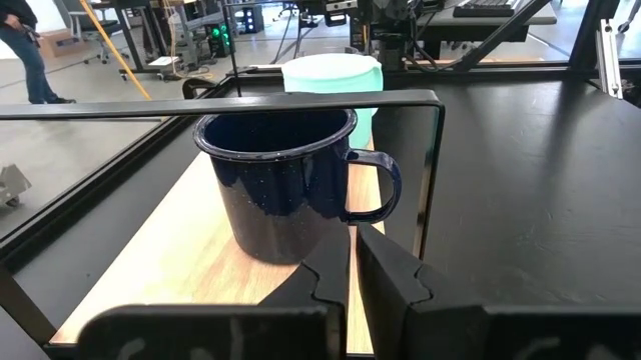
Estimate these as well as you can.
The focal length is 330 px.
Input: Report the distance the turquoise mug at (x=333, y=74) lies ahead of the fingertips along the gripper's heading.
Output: 21.1 centimetres more.
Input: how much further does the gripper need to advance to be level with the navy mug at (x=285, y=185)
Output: 9.0 centimetres more.
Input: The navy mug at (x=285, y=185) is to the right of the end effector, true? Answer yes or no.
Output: no
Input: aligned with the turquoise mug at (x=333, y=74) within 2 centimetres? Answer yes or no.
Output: no
